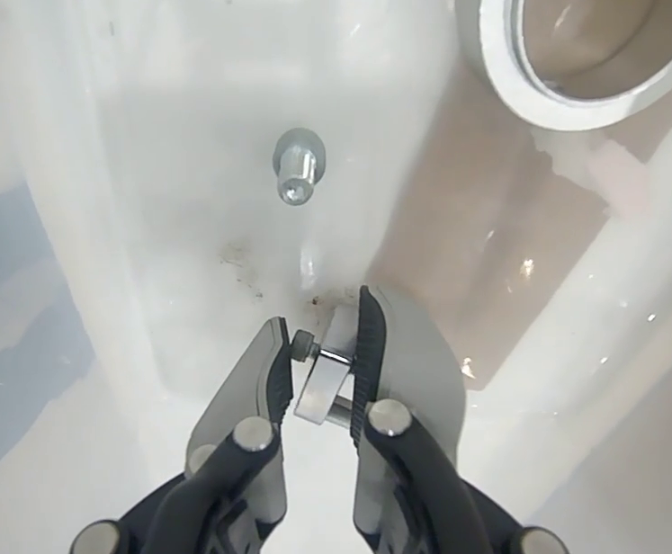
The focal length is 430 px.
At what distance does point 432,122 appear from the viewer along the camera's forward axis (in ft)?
0.346

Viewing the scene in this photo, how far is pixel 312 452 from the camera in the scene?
19.8 cm

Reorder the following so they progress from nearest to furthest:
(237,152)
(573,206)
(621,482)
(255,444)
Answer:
(255,444), (237,152), (573,206), (621,482)

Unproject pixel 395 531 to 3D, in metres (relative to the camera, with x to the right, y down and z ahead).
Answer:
(0.012, 0.048, 0.078)

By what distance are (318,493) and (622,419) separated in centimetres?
15.1

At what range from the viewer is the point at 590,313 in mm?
154

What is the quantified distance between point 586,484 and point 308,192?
8.41 inches

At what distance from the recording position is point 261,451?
0.265ft

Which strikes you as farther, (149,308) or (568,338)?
(568,338)

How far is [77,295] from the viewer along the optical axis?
12.2 cm

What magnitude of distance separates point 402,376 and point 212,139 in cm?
7.1

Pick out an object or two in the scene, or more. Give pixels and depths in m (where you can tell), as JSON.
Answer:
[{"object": "large metal ring", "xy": [488, 46]}, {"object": "small metal stud", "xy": [300, 165], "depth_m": 0.104}]

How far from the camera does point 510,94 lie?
100 millimetres

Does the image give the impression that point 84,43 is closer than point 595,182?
Yes

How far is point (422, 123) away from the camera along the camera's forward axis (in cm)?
10.5

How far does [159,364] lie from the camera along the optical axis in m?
0.146

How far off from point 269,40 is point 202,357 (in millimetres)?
100

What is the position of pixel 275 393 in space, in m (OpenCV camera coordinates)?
(-0.014, 0.030, 0.108)
